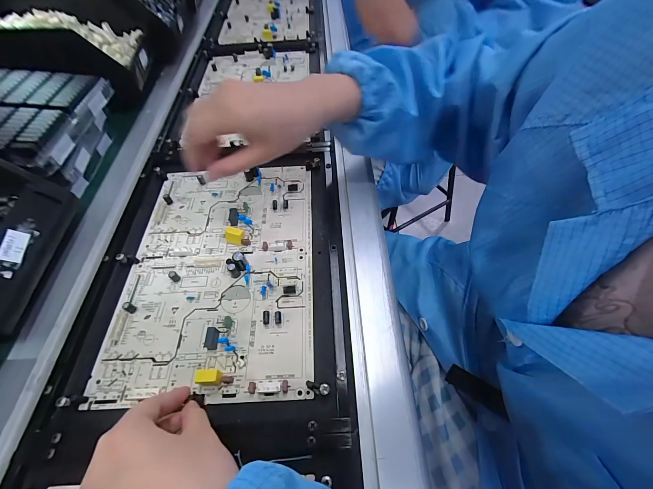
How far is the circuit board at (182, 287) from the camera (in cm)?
32.2
